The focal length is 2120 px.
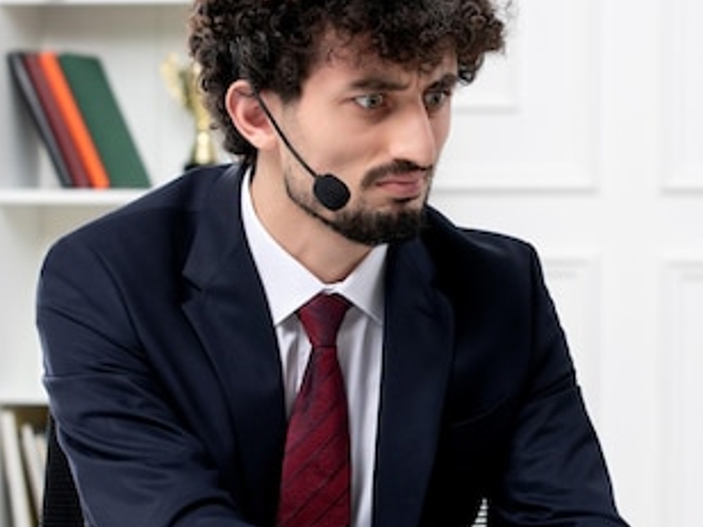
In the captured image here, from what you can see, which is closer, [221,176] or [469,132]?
[221,176]

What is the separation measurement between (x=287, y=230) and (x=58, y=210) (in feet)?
8.04

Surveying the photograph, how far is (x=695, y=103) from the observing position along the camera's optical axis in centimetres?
417

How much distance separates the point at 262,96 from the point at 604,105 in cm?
213

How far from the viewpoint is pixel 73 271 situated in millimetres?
2080

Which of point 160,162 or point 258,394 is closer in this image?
point 258,394

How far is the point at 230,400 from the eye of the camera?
2.02 metres

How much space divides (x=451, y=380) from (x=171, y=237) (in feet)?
1.02

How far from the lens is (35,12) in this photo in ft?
14.5

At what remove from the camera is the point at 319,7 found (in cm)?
208

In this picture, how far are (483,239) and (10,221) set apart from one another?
2288 millimetres

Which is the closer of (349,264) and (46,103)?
(349,264)

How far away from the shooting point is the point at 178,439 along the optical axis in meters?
1.98

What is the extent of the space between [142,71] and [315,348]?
245 centimetres

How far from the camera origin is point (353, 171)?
203 centimetres

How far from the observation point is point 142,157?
174 inches

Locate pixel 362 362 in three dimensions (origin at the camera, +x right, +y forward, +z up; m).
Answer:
(0.01, 2.11, -0.10)

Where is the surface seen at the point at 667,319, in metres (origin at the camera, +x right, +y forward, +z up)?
(0.63, 4.18, -0.11)

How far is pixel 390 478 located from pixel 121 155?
2.39 m

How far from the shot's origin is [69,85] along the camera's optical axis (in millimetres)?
4309

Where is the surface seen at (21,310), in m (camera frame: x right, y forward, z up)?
(-0.68, 4.42, -0.10)
